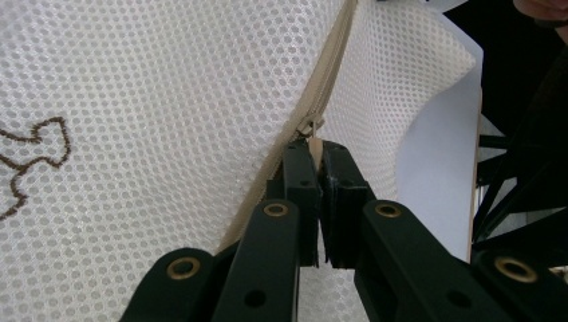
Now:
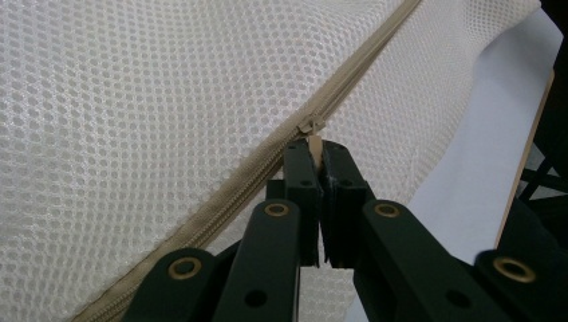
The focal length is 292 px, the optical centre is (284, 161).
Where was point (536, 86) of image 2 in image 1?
[470, 137]
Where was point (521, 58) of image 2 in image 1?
[448, 106]
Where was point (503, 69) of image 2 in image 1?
[430, 133]
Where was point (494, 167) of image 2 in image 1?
hidden
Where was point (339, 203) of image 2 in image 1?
on the gripper
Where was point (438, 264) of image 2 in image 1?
on the gripper
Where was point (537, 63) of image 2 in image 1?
[466, 104]
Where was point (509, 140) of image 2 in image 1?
[454, 234]
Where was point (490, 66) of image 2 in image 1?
[415, 137]
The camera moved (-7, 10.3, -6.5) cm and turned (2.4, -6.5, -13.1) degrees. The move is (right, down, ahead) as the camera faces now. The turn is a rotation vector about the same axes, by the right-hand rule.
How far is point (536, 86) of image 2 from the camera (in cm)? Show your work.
Match in image 1: (470, 137)
Lens distortion: small
Without the rotation = (470, 137) rotated by (-2.4, 6.5, 13.1) degrees = (520, 198)
Parallax in y = 198 − 86 = 112 px
Pixels from centre = 198 − 161 = 37 px
Depth = (focal length × move down − pixels from centre × move ahead) / parallax = (292 × 10.3 − 37 × (-6.5)) / 112 = (3007.6 − (-240.5)) / 112 = 3248.1 / 112 = 29.0 cm
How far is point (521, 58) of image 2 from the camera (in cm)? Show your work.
Match in image 1: (448, 106)
Lens distortion: small
Without the rotation = (448, 106) rotated by (-2.4, 6.5, 13.1) degrees = (501, 160)
Parallax in y = 160 − 58 = 102 px
Pixels from centre = 160 − 161 = -1 px
Depth = (focal length × move down − pixels from centre × move ahead) / parallax = (292 × 10.3 − (-1) × (-6.5)) / 102 = (3007.6 − 6.5) / 102 = 3001.1 / 102 = 29.4 cm
